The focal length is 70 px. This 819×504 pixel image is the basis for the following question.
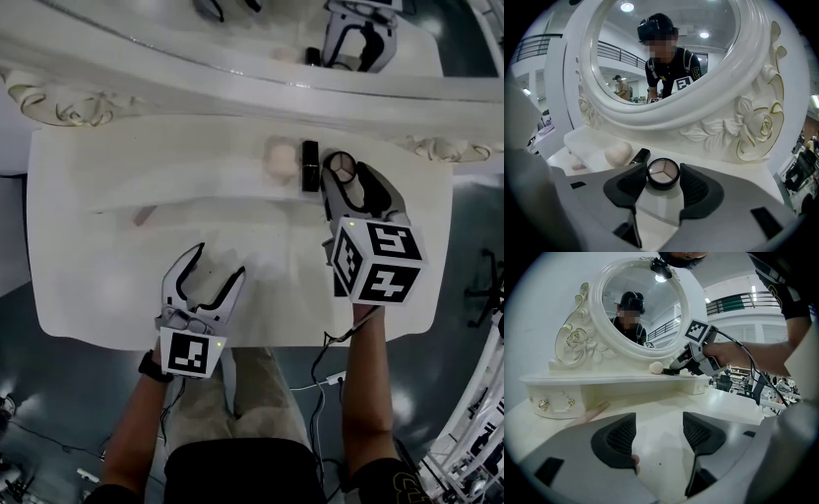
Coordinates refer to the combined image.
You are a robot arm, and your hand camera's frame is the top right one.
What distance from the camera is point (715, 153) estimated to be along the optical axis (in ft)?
0.41

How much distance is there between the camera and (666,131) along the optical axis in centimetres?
14.3

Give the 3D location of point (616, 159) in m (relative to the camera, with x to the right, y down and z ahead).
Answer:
(-0.079, 0.056, 0.109)

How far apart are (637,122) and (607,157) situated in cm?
8.6

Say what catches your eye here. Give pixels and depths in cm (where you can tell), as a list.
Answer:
- compact (663, 172)
- big oval mirror (661, 55)
- sponge (618, 153): 11.1 cm

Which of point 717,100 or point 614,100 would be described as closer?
point 717,100

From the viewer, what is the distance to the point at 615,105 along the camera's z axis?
0.15 metres

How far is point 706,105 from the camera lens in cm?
8.9

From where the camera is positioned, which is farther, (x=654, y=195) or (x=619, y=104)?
(x=619, y=104)

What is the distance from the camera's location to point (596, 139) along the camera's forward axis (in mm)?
190

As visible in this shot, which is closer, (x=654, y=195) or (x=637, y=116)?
(x=654, y=195)

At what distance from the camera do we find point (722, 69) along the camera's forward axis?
0.215ft

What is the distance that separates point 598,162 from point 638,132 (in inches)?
4.46

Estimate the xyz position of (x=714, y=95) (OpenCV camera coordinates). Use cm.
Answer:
(6.6, -4.0, 8.1)

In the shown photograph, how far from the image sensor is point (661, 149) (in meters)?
0.17

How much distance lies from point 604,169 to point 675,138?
15.3 cm

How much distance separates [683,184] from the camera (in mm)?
80

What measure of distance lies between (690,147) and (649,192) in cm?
10.7
